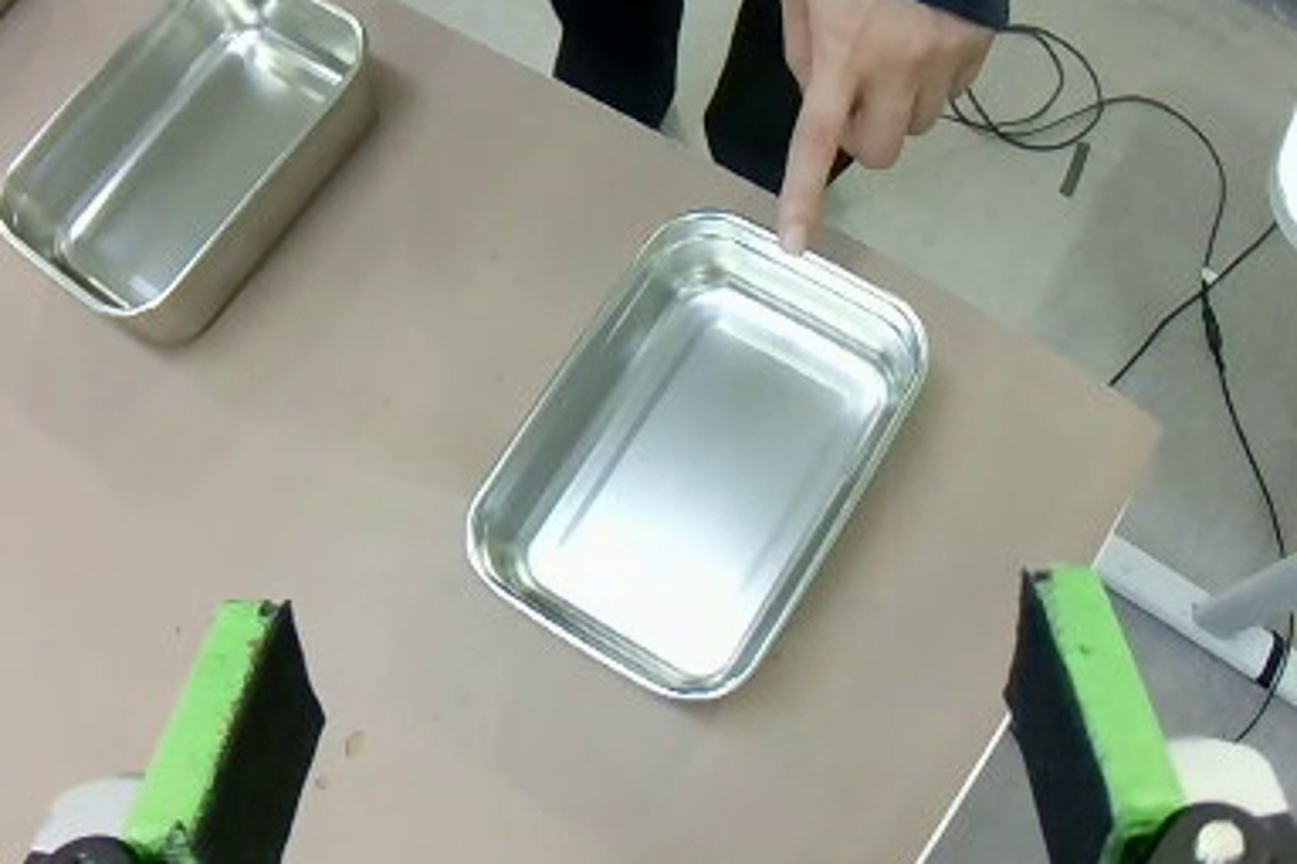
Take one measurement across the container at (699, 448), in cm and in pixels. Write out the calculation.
Physical size: about 18.9 cm
Edge pixels: (578, 645), (819, 260)
Size in the image = sqrt((819 - 578)^2 + (645 - 260)^2) = 454 px
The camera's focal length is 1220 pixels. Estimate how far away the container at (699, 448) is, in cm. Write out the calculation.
Distance from the camera = focal length * physical size / size in the image = 1220 * 18.9 / 454 = 50.8 cm
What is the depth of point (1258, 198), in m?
1.547
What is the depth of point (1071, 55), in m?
1.651
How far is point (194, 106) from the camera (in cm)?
61.6
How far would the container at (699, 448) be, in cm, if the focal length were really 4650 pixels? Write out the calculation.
Distance from the camera = focal length * physical size / size in the image = 4650 * 18.9 / 454 = 193.6 cm
